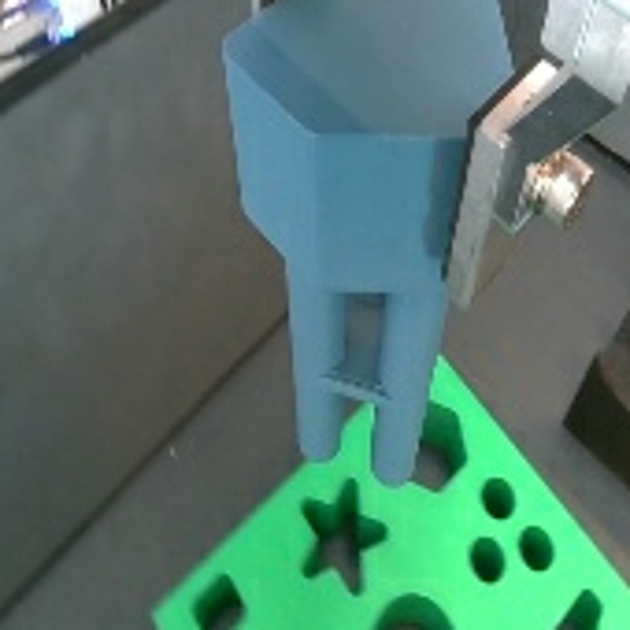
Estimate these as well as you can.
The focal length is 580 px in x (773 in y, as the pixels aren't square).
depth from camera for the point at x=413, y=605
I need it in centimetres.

36.8 centimetres

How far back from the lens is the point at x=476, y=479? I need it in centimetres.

38.0 centimetres

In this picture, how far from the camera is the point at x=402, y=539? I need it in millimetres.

366 millimetres

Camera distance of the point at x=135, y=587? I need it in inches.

16.2 inches

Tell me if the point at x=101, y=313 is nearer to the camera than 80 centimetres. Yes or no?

yes

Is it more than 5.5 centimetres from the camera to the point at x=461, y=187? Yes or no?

yes

